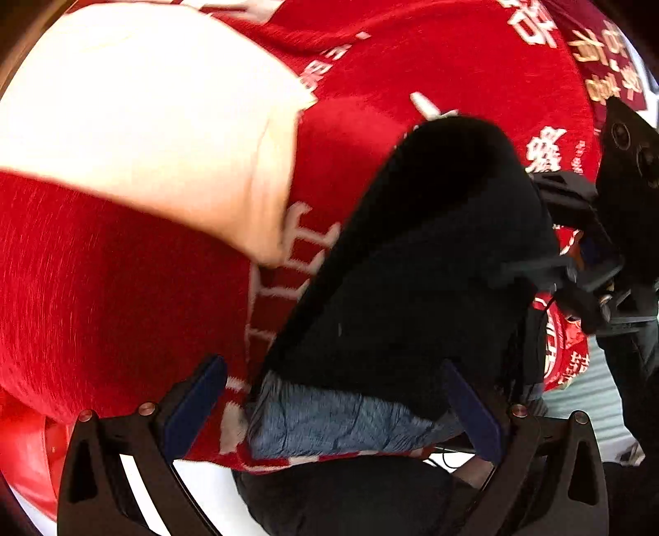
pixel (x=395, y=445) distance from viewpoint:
13.6 centimetres.
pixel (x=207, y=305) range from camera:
12.5 centimetres.
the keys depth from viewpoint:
Can't see any keys.
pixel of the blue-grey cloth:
(x=342, y=421)
